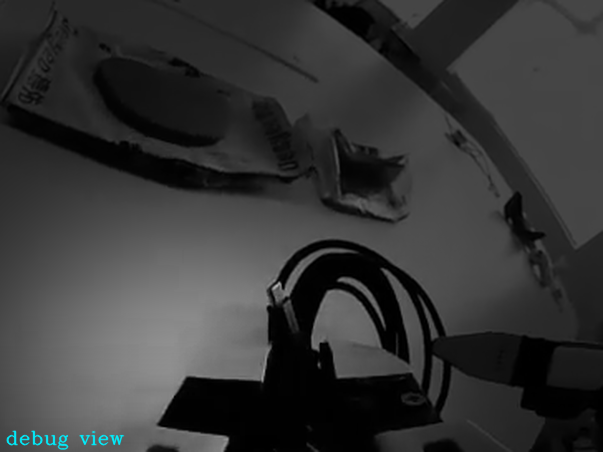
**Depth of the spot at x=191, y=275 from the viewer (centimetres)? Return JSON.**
{"value_cm": 17.2}

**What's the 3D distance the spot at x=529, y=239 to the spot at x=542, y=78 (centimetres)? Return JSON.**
{"value_cm": 176.1}

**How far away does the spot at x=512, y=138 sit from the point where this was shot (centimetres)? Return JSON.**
{"value_cm": 205.2}

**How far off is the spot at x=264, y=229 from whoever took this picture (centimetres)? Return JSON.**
{"value_cm": 22.8}

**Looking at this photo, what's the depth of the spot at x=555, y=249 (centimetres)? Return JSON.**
{"value_cm": 173.6}

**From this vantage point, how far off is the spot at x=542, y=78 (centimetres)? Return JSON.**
{"value_cm": 188.8}

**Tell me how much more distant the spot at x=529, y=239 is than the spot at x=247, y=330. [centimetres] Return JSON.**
{"value_cm": 73.5}

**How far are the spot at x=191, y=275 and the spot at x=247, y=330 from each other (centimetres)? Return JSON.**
{"value_cm": 4.0}

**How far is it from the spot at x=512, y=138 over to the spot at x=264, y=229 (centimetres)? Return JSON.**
{"value_cm": 242.3}

